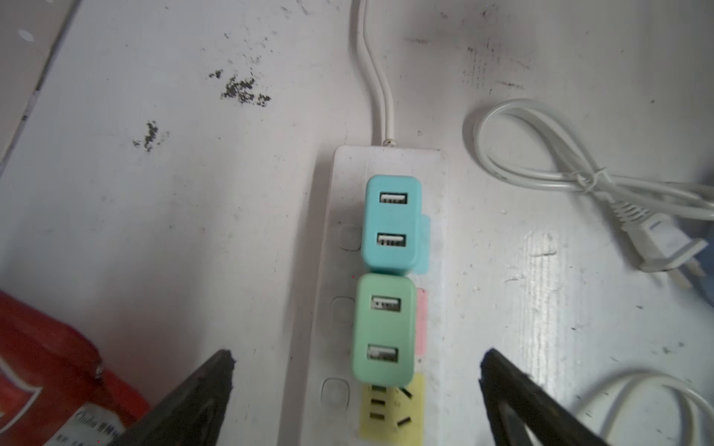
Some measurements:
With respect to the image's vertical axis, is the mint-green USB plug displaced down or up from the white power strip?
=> Up.
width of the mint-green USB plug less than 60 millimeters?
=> Yes.
